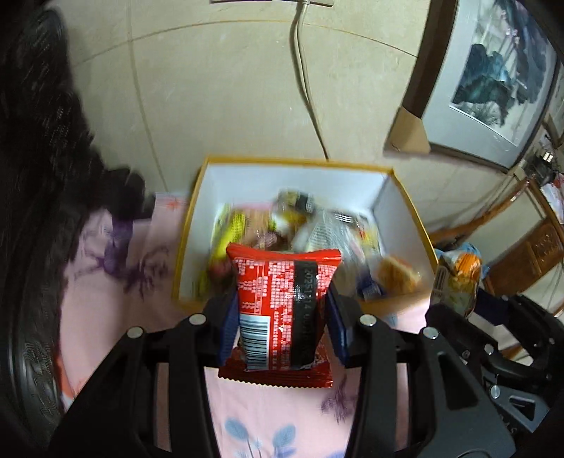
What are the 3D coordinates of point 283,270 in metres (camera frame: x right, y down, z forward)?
(0.001, 0.024, 0.110)

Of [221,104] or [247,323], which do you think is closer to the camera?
[247,323]

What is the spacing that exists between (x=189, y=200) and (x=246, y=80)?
26.0cm

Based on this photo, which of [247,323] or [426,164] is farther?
[426,164]

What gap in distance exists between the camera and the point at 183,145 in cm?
35.7

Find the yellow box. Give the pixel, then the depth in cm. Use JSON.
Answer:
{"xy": [398, 218], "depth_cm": 33.3}

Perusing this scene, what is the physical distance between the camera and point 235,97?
301 millimetres

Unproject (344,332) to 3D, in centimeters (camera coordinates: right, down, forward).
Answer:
(2.5, 4.3, 7.6)

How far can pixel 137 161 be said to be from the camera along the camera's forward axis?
357 millimetres

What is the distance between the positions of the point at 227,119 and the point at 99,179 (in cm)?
25.4

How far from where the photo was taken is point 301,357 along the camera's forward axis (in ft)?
0.34

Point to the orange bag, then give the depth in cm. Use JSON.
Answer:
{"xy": [458, 282], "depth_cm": 10.0}

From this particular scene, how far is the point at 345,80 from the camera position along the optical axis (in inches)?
11.50

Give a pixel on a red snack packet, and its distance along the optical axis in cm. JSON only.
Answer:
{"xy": [282, 306], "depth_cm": 10.5}

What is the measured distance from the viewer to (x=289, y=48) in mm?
243

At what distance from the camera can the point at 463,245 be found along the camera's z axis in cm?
69.2

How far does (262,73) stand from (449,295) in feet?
1.16

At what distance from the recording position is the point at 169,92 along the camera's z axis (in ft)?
0.88

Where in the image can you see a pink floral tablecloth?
(282, 423)

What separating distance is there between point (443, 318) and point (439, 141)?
444 millimetres

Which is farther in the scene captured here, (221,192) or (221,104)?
(221,192)
